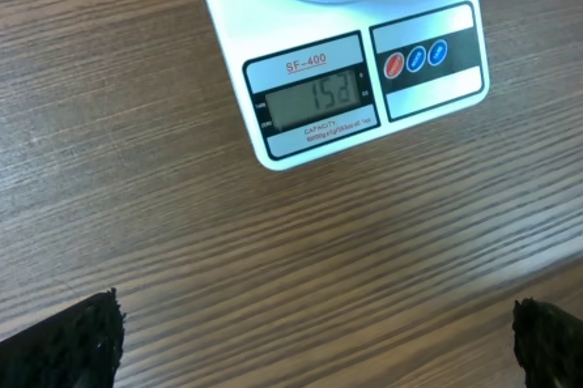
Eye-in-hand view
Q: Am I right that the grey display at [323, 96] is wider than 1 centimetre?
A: yes
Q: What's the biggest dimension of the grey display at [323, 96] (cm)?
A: 5.1
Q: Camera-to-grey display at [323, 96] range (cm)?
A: 23.4
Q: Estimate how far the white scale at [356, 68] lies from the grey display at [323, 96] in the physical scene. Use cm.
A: 2.4
